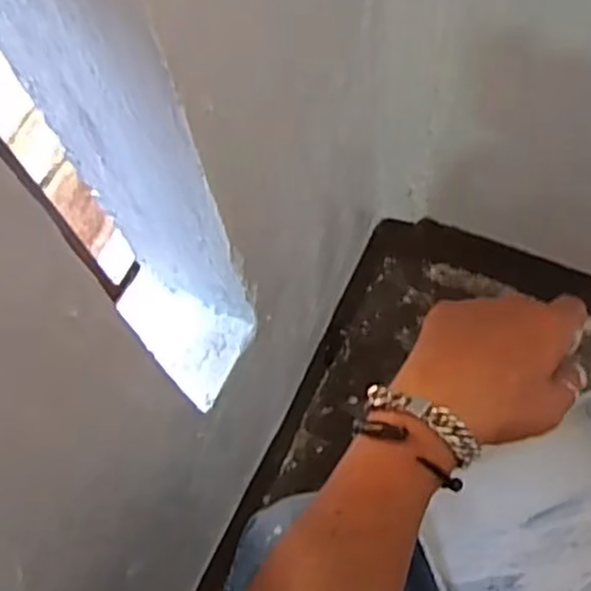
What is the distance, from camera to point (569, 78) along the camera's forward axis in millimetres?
678

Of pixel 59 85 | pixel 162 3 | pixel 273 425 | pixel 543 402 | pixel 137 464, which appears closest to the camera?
pixel 162 3

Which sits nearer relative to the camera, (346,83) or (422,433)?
(422,433)

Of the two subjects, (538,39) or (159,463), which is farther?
(538,39)

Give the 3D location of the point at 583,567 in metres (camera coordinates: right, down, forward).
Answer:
(0.352, 0.332, 0.837)

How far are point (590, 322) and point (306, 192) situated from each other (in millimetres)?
562

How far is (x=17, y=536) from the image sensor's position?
0.395 metres

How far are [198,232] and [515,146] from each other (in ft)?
1.422

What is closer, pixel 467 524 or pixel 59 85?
pixel 59 85

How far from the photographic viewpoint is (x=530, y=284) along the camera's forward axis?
3.347 ft

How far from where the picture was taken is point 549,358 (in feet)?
1.245

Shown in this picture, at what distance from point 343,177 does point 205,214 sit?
0.290 meters

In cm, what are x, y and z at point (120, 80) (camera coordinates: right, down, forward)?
(-8.9, -11.0, 39.2)

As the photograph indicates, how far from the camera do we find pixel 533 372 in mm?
370

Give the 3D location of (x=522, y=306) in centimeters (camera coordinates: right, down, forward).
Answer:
(13.0, 0.6, 40.5)

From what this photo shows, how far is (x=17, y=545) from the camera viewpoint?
39.8 centimetres

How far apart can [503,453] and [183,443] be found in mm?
481

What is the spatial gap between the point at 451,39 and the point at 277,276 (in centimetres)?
27.4

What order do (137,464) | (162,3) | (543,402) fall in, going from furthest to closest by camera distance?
(137,464), (543,402), (162,3)

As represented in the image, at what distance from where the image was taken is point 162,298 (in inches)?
26.75

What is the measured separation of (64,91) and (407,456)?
0.935 feet

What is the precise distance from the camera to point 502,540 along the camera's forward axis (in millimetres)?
860

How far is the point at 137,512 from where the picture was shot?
549mm
